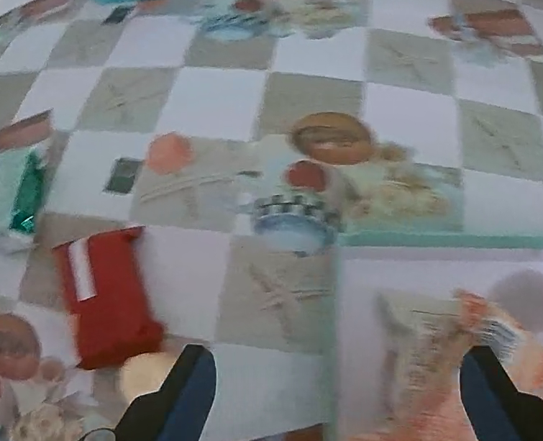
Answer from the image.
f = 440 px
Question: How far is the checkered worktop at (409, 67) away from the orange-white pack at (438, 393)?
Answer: 9.1 inches

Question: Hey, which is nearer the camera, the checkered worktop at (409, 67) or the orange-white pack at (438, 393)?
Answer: The orange-white pack

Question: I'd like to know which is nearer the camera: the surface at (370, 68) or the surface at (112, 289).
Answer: The surface at (112, 289)

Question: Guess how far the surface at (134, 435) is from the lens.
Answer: 3.1 inches

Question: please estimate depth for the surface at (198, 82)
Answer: 11.9 inches

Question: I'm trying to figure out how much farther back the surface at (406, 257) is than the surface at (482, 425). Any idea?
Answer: 5.6 inches

